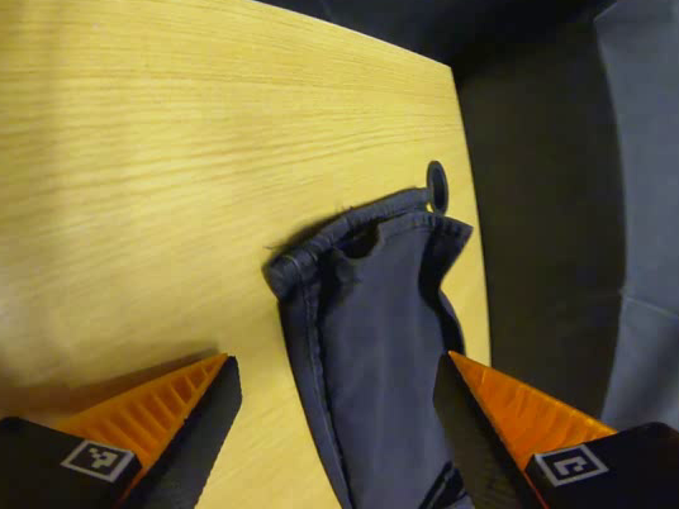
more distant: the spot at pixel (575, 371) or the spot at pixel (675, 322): the spot at pixel (575, 371)
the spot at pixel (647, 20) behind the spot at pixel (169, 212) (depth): 11.5 centimeters
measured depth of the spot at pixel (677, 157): 29.6 centimeters
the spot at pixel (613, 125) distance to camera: 32.3 centimeters
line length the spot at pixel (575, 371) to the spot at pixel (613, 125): 36.4 centimeters
